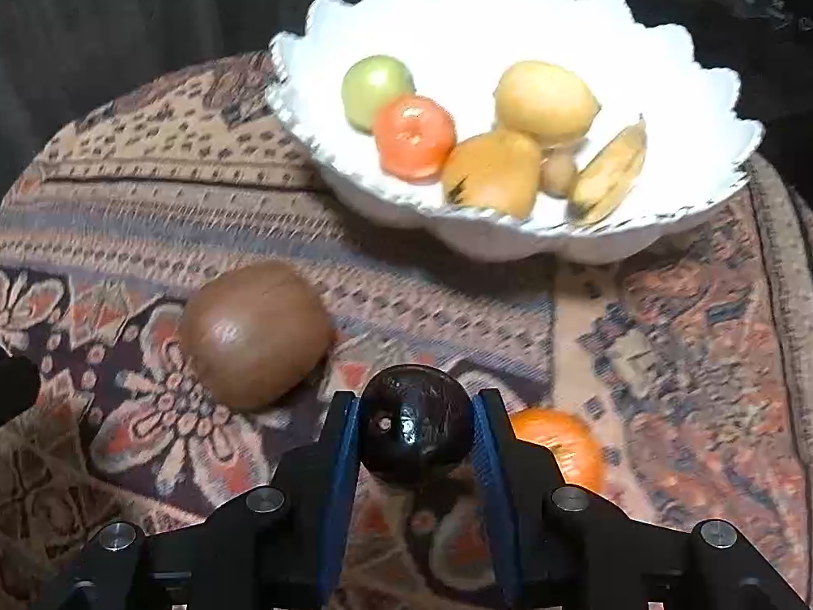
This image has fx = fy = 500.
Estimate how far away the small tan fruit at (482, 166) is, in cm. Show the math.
Real size ~ 4.5 cm
Edge pixels: (447, 159), (537, 179)
Size in pixels = sqrt((537 - 447)**2 + (179 - 159)**2) = 92 px
Depth = focal length * real size / size in pixels = 500 * 4.5 / 92 = 24.5 cm
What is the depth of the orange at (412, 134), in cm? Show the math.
Real size ~ 4.6 cm
Edge pixels: (393, 175), (430, 99)
Size in pixels = sqrt((430 - 393)**2 + (175 - 99)**2) = 85 px
Depth = focal length * real size / size in pixels = 500 * 4.6 / 85 = 27.1 cm
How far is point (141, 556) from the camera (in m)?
0.059
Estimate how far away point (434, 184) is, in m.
0.265
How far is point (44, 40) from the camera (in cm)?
31.3
